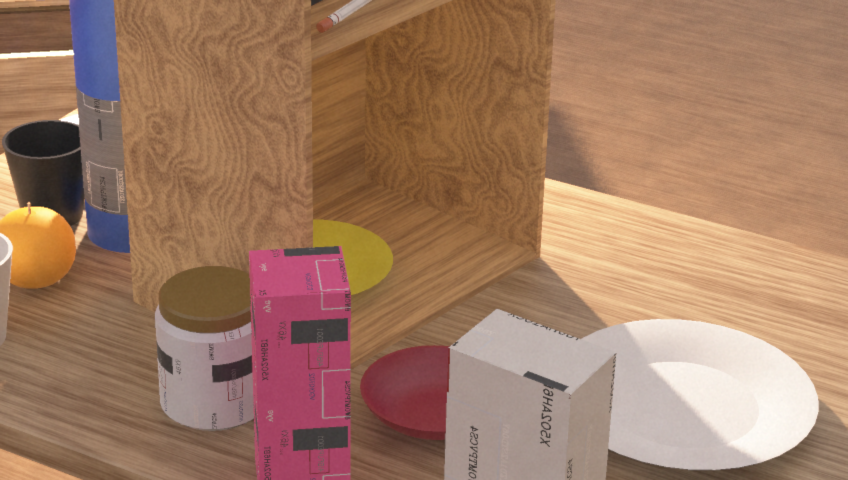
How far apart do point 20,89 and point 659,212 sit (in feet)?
3.05

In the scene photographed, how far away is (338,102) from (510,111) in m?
0.18

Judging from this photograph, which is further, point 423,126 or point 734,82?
point 734,82

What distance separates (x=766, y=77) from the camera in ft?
11.77

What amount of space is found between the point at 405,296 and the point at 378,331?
0.205 feet

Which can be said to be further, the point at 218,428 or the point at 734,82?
the point at 734,82

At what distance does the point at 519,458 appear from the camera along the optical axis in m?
1.30

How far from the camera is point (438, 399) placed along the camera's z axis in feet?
5.02

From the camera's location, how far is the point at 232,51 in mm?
1441

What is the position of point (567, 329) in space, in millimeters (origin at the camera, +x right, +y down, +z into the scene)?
(125, 78, 1634)

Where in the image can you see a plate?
[703,395]

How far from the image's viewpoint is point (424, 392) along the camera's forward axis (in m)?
1.54

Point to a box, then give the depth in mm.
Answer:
(301, 363), 1344 mm

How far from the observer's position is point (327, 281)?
1.33 meters

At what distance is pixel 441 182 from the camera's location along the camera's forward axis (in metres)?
1.78

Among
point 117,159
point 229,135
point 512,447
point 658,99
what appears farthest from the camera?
point 658,99

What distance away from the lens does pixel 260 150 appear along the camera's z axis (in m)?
1.46

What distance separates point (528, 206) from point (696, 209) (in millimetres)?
1451

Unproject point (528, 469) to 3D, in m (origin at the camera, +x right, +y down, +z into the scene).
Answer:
(0.073, 0.160, 1.303)
